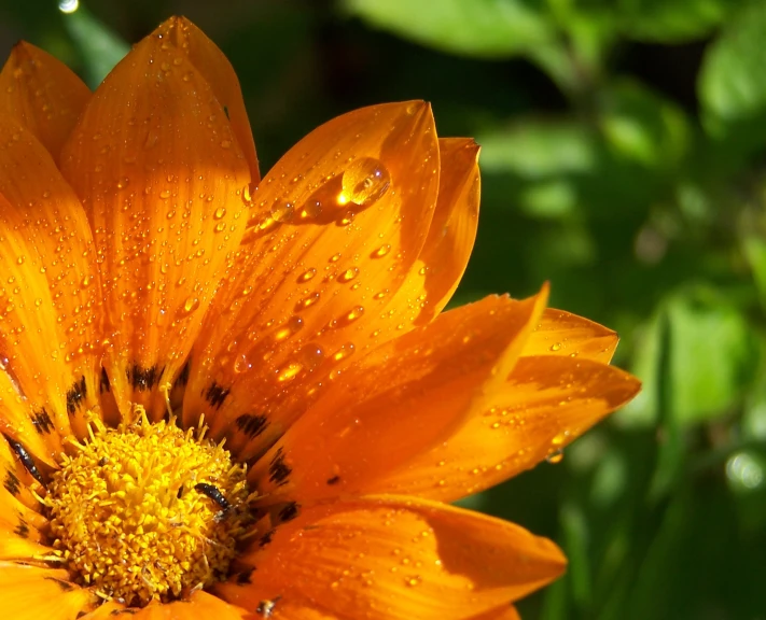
**Question:** For this image, determine the depth of the point at (11,427). Use meters.
**Answer:** Approximately 0.12 meters.

**Question:** Is the large orange petal located at (155,209) at less than 0.081 meters from the camera? (yes/no)
**Answer:** no

**Question:** Need depth of the large dew drop located at (365,181) from the camera. Use meters.
**Answer:** Roughly 0.12 meters.

**Question:** What's the camera depth reading for the disc floret located at (148,511)? Use meters.
**Answer:** I'd say 0.12 meters.

